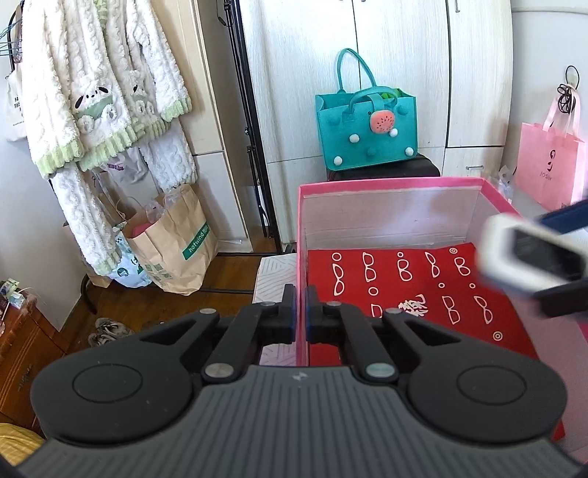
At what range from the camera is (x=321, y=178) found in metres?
1.002

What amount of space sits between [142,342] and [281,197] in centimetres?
99.6

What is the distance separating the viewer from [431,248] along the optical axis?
29.1 cm

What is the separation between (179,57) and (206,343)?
3.388 feet

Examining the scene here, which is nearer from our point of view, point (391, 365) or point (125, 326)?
point (391, 365)

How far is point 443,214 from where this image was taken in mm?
267

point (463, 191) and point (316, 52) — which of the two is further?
point (316, 52)

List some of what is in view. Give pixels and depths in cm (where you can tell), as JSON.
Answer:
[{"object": "router", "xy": [532, 254], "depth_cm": 11.6}, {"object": "pink box", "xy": [388, 182], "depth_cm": 25.3}, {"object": "pink paper bag", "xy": [548, 165]}, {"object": "red cloth", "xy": [404, 294], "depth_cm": 23.3}, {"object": "teal felt bag", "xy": [365, 128], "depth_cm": 71.3}]

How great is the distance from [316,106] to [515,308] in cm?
72.5

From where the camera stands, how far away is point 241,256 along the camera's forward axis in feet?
4.245

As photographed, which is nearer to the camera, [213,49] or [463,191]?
[463,191]

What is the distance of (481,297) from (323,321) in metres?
0.204

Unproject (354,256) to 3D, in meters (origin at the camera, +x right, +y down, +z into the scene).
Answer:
(0.058, 0.030, 0.278)

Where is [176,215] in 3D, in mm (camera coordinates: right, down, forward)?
(-423, -41, 894)

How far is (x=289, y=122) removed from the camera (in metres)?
0.876

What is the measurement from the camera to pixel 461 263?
0.251 metres

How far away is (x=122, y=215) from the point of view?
1.161m

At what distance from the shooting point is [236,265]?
1.253 m
